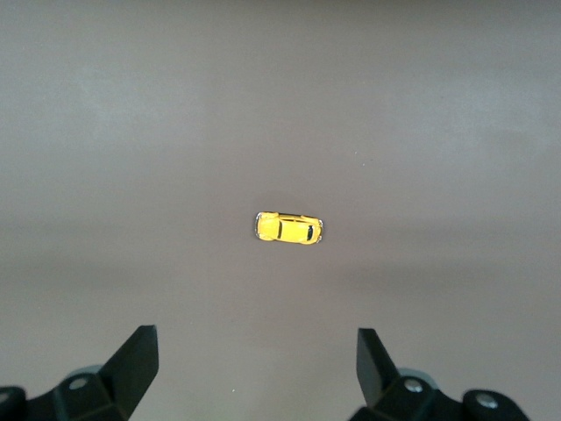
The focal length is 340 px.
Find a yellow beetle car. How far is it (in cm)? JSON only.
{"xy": [273, 225], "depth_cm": 55.5}
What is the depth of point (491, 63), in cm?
54.4
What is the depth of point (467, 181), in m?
0.58
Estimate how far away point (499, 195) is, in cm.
58.0
